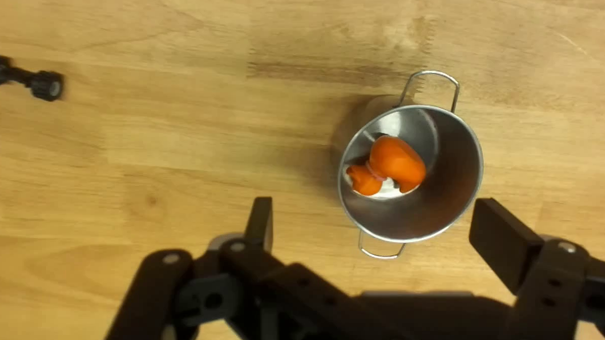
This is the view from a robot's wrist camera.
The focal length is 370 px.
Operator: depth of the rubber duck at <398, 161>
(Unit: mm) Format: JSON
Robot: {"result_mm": 270}
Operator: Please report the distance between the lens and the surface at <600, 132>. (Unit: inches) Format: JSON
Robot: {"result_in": 12.1}
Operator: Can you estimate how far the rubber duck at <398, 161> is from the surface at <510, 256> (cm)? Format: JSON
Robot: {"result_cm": 14.4}
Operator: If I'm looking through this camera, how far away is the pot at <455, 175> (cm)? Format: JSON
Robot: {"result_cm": 27.9}
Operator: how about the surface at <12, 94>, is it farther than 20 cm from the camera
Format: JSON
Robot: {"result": true}
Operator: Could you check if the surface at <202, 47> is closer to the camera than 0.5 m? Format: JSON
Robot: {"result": true}
